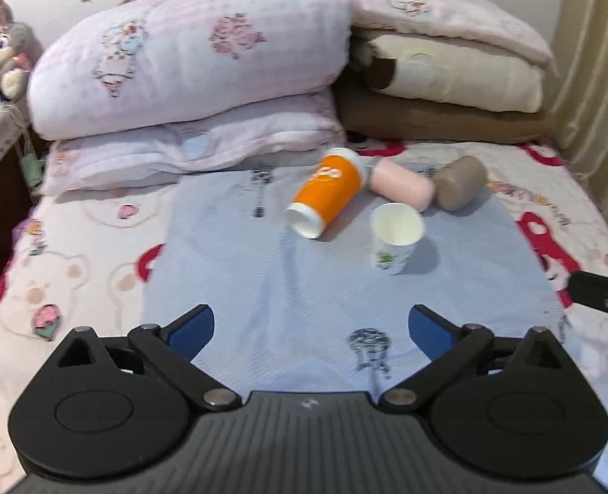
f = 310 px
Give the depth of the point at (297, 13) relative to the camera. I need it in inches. Around 14.8 inches.
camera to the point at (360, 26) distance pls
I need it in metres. Around 0.508 metres.
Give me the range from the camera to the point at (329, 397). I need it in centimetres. Around 6.2 centimetres.
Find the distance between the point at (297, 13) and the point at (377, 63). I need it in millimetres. Around 221 millimetres.
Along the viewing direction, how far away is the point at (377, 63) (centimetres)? Around 52.8 centimetres.
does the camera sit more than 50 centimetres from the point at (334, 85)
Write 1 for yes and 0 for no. 1
